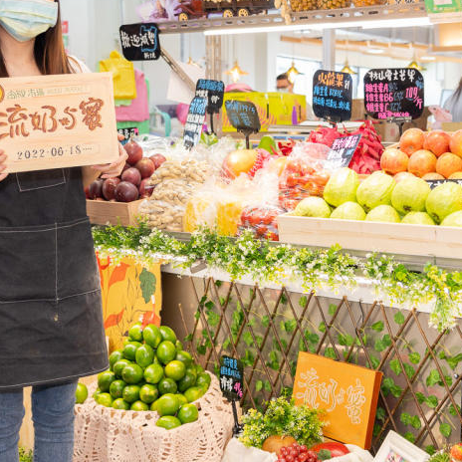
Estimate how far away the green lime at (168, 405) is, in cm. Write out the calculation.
Opposite edges: (151, 405), (181, 405)
Real size ≈ 9.7 cm
Size in the image = 181 - 151 = 30 px
Focal length ≈ 760 px
Distance = focal length · real size / size in the image = 760 · 9.7 / 30 = 245.7 cm
